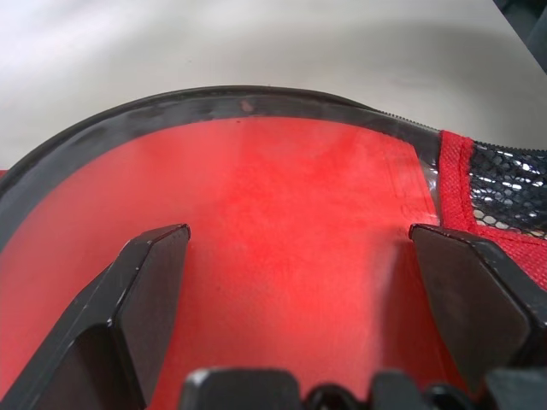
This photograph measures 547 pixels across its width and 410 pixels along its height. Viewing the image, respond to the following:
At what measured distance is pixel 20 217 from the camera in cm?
11.1

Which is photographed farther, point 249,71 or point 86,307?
point 249,71

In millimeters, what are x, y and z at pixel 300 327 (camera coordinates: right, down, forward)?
(8, 34, 94)

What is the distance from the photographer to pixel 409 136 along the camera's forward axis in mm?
134

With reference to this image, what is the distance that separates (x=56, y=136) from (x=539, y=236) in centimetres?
17.6

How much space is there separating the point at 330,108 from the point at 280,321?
0.297 ft

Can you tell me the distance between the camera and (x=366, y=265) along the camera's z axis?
0.10 m

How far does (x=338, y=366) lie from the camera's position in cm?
8.8

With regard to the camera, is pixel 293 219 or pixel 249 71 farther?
pixel 249 71

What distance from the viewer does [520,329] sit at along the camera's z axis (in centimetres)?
6.0

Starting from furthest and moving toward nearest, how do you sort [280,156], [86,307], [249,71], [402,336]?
[249,71] → [280,156] → [402,336] → [86,307]

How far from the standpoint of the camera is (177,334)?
0.303 feet

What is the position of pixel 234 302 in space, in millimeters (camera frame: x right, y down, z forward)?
(-11, 28, 98)

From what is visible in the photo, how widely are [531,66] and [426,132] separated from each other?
5.66 inches

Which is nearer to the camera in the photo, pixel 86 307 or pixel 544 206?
pixel 86 307

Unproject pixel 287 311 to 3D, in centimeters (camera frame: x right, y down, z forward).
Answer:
(0.4, 3.0, 9.7)

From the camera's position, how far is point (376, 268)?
0.10 m

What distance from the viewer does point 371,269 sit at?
0.341 feet

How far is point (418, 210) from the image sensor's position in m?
0.12

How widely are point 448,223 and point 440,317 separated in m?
0.04

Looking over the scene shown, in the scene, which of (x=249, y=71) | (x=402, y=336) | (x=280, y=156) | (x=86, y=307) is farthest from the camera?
(x=249, y=71)

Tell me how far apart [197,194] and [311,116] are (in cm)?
5.9
